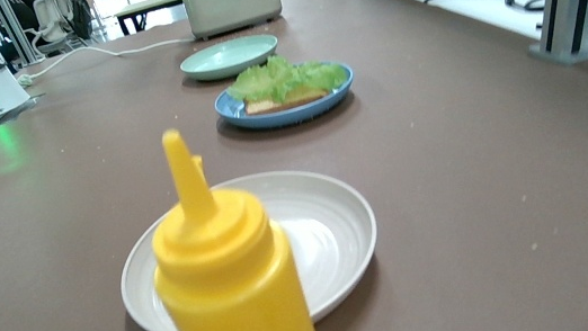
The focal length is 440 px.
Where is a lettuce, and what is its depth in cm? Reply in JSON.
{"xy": [270, 81], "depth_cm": 61.1}
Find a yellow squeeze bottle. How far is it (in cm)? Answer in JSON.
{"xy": [228, 286], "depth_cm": 12.6}
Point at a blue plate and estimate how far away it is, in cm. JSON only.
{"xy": [230, 107], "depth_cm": 61.7}
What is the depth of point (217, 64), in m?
0.88
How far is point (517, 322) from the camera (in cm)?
25.1
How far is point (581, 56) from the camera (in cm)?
51.6
